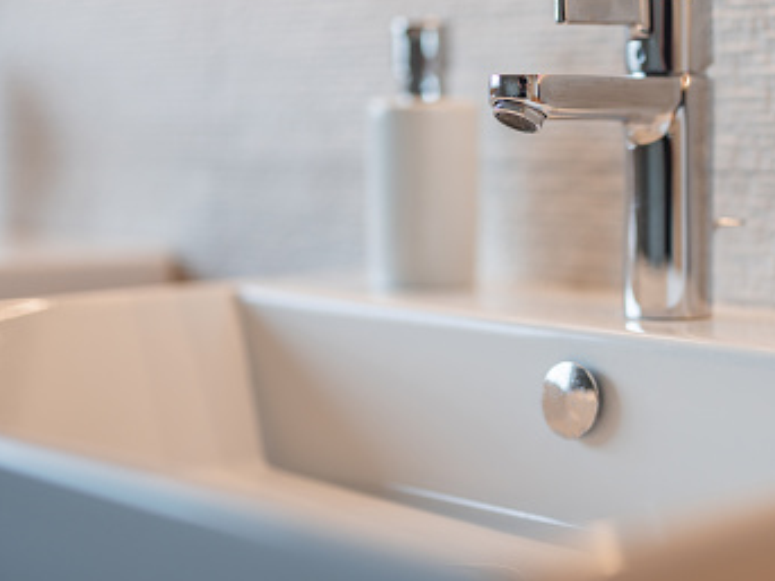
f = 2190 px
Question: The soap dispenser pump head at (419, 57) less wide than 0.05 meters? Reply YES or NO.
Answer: YES

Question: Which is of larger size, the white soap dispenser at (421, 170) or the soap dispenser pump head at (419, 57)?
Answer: the white soap dispenser

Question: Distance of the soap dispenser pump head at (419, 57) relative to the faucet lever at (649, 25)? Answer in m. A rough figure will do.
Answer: around 0.2 meters

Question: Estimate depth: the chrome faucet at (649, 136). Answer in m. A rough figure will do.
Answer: around 1.2 meters

